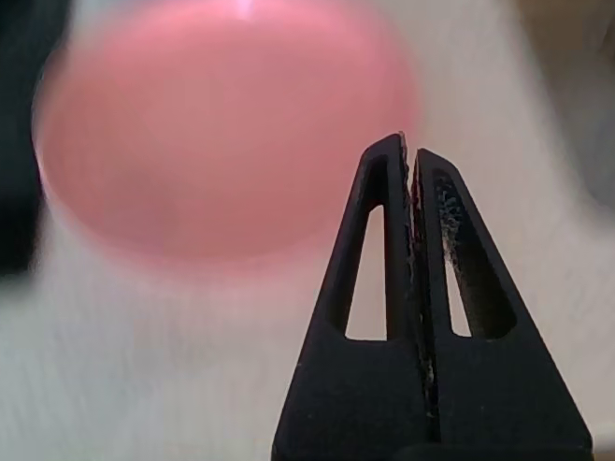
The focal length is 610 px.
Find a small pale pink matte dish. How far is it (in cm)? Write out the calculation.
Location: (216, 108)
Edges: (37, 155), (411, 72)
Size in pixels = √((411 − 37)² + (155 − 72)²) = 383 px
Actual size ≈ 21.0 cm
Depth = focal length × actual size ÷ size in pixels = 610 × 21.0 ÷ 383 = 33.4 cm
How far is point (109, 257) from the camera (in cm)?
30.1
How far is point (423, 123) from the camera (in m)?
0.36
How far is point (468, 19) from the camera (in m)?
0.40
